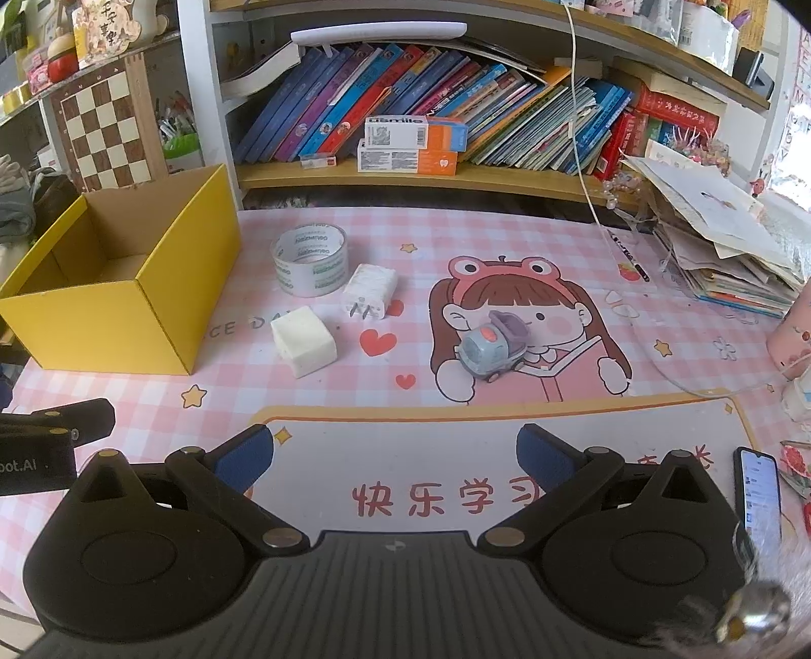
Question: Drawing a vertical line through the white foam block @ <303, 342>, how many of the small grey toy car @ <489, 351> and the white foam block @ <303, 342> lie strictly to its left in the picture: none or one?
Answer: None.

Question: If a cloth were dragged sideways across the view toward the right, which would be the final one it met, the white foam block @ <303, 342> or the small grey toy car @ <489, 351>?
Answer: The small grey toy car.

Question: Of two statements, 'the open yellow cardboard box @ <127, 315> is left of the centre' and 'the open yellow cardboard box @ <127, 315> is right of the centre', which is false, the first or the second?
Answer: The second.

